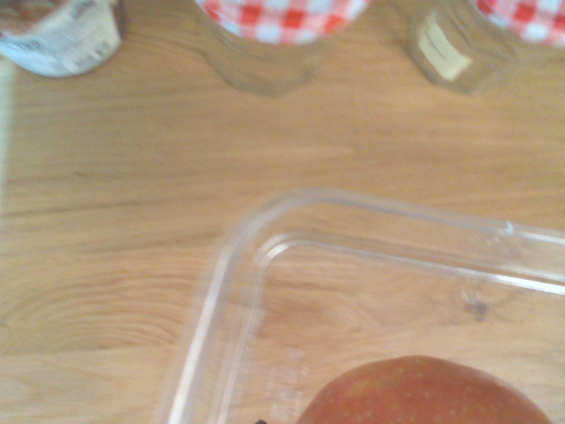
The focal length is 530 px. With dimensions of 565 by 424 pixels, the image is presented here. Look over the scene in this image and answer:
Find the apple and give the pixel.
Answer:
(424, 396)

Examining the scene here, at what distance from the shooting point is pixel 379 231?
309 millimetres

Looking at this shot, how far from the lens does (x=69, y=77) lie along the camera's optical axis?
0.306m

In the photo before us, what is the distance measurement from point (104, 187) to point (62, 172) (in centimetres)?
2.4

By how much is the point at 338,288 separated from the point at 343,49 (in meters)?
0.143

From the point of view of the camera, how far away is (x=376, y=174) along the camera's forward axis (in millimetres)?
313

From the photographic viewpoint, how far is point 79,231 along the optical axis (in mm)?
293

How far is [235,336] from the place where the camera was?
293 millimetres

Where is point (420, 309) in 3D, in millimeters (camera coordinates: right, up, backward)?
(77, -58, -303)

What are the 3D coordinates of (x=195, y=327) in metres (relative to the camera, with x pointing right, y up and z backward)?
(-0.047, -0.065, -0.288)

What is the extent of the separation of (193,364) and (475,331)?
0.157 m

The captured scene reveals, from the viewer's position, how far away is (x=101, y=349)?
284mm

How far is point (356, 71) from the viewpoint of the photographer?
323 millimetres

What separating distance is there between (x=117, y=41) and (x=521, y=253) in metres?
0.261

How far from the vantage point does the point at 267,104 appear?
12.42 inches
